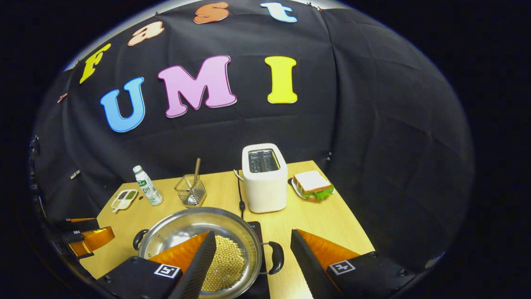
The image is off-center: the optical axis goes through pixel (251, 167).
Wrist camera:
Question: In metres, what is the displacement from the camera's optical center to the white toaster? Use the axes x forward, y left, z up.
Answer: (0.398, -0.033, -0.041)

